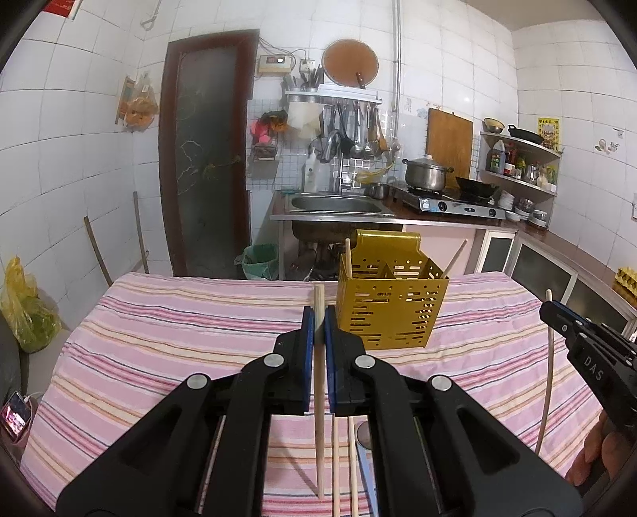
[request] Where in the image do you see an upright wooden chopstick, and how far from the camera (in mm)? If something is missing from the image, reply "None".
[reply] (318,393), 105 millimeters
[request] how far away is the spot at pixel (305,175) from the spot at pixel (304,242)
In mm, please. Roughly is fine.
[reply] 488 millimeters or so.
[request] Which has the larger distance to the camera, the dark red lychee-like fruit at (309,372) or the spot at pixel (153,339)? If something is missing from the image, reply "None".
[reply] None
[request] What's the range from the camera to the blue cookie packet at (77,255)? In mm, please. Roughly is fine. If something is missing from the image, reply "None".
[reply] None
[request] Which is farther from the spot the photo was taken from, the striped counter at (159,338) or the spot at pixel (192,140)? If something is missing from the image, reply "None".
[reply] It's the spot at pixel (192,140).
